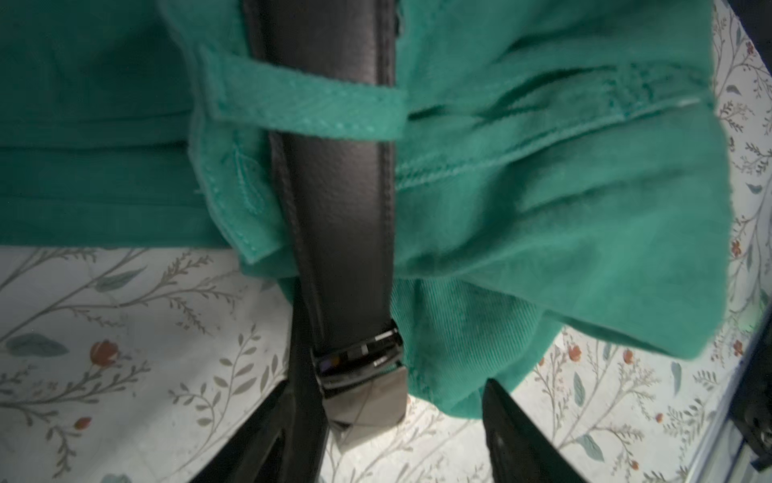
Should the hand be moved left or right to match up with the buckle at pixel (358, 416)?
Left
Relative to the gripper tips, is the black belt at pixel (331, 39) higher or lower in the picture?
Higher
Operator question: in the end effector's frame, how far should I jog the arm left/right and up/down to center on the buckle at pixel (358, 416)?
1.3cm left and 3.6cm down
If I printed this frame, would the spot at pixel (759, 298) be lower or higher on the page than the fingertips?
Higher
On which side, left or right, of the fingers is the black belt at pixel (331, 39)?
Left
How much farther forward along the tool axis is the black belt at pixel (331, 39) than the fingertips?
0.8cm
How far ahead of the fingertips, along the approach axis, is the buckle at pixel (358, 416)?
1.5cm
